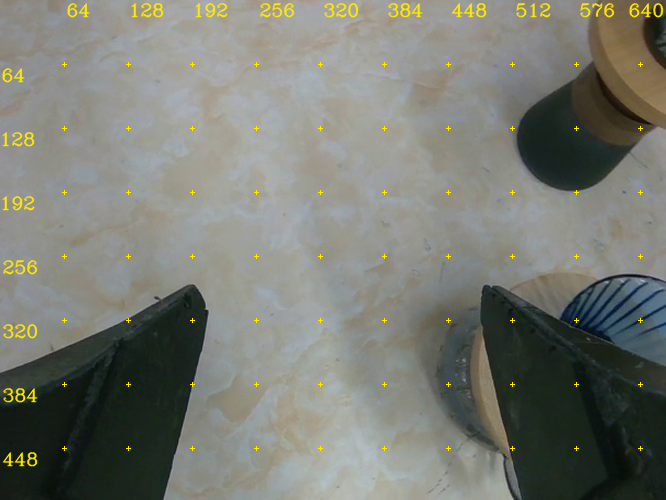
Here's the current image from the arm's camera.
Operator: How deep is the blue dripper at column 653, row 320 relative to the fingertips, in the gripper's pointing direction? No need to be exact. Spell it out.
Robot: Four centimetres.
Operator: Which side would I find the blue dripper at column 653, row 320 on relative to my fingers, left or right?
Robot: Right.
